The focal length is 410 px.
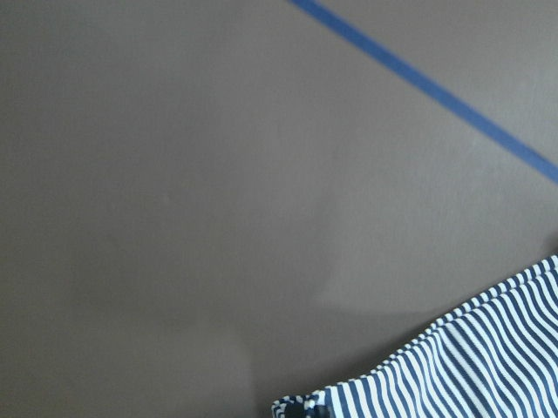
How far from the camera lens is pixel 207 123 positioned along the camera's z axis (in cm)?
21.9

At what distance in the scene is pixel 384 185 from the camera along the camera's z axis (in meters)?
0.226

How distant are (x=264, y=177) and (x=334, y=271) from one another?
6.2 cm

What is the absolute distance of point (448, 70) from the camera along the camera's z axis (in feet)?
0.795

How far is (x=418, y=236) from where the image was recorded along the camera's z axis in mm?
223

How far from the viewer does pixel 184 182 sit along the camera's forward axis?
8.34 inches

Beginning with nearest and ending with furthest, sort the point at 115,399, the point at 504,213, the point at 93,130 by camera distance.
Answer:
1. the point at 115,399
2. the point at 93,130
3. the point at 504,213

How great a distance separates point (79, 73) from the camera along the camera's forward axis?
0.702ft

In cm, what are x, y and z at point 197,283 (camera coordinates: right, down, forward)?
(-4.1, 3.6, 20.4)

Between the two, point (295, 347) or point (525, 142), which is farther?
point (525, 142)

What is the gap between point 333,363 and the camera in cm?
20.6

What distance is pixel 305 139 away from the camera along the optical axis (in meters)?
0.224

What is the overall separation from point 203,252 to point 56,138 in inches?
3.75

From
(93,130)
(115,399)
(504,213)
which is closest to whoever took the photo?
(115,399)

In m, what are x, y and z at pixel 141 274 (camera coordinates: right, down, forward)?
(-0.068, 0.031, 0.201)

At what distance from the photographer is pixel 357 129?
22.9 centimetres

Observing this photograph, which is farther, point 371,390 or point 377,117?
point 377,117

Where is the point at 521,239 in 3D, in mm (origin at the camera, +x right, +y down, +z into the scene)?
(138, 16, 231)

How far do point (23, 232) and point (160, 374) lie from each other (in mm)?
96

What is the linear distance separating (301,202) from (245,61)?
8.6 centimetres

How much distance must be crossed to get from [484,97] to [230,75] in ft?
0.494

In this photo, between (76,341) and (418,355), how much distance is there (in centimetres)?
17.0
